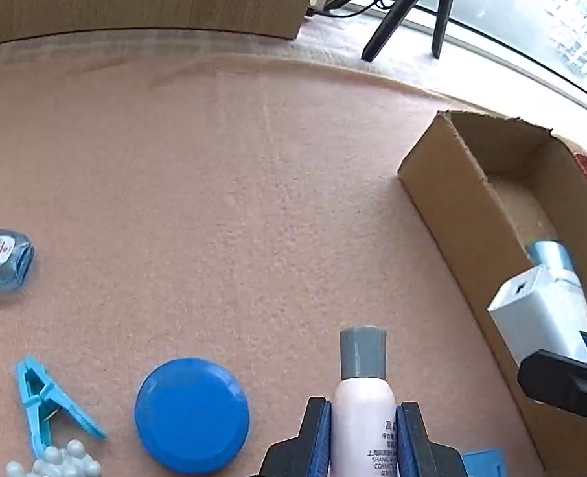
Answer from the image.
In this picture, how far from the camera is the point at [518, 17]? Answer in m. No need to be exact. Digits only.
0.53
Give me the range from the camera to the small pale pink bottle located at [365, 448]. Answer in m. No need to be exact. Digits only.
0.10
Camera distance of the cardboard box located at [465, 227]? Answer in m. No need to be exact. Digits only.
0.24
Can you measure the charger located at [540, 315] to the cardboard box located at [465, 227]? Answer in m. No need to be exact. Digits only.
0.13
Which is closer to where the photo was taken from, the charger located at [540, 315] or the blue lid located at [193, 415]?
charger
Measure the small pale pink bottle located at [365, 448] to the blue lid located at [193, 415], straight line. Answer in m. No need to be exact. Digits only.
0.08
Which is closer to where the photo was taken from, the point at [80, 65] or the point at [238, 326]?
point at [238, 326]
